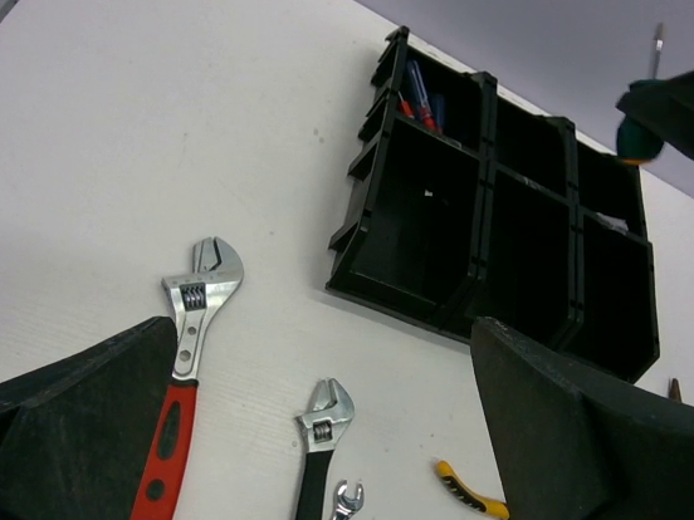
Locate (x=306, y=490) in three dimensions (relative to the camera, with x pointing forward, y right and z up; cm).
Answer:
(37.5, -3.2, -18.0)

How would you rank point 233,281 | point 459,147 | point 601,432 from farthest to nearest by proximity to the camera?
point 459,147
point 233,281
point 601,432

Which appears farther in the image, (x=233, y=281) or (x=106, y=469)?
(x=233, y=281)

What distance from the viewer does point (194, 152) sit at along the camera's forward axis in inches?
17.93

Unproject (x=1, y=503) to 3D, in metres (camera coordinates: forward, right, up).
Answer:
(0.072, -0.052, -0.037)

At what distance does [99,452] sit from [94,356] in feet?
0.067

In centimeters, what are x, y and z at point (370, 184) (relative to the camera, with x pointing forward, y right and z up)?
(42.9, 2.0, 6.6)

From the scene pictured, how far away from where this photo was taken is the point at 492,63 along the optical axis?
2.269 ft

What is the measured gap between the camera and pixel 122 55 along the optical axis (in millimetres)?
463

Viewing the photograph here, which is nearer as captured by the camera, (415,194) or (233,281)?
(233,281)

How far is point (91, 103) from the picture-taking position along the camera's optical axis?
43.1 centimetres

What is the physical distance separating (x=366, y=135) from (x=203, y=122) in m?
0.172

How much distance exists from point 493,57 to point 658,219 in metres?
0.361

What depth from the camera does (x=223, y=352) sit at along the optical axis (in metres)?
0.397

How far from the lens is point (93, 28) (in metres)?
0.461

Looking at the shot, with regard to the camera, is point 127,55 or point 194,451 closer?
point 194,451

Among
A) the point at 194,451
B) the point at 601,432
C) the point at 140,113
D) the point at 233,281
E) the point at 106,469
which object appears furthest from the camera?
the point at 140,113

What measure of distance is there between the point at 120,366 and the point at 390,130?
1.278 ft

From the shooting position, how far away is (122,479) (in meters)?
0.111

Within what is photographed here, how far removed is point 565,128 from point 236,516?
54.9 cm

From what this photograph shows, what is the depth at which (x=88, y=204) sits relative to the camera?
1.299 ft

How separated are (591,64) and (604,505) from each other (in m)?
0.724

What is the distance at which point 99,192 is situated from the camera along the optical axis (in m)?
0.404
